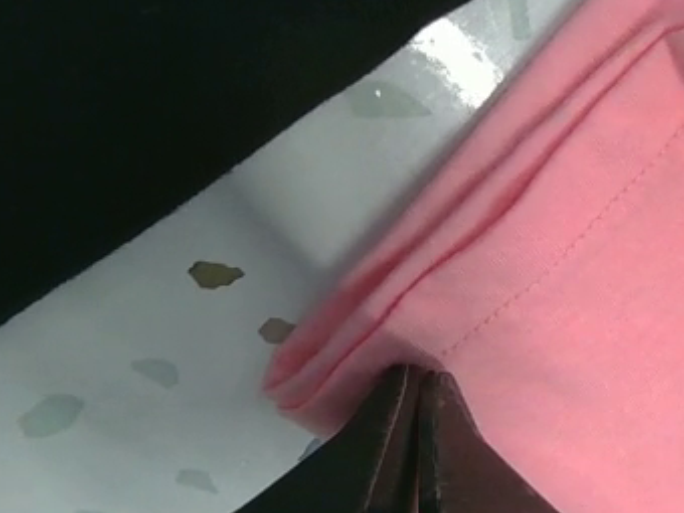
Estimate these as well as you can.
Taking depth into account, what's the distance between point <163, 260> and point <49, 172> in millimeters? That's roughly 49 mm.
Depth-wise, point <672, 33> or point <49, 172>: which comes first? That would be point <49, 172>.
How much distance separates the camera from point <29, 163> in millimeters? Its depth is about 92 mm.
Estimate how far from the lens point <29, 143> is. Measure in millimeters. 91 mm or so.
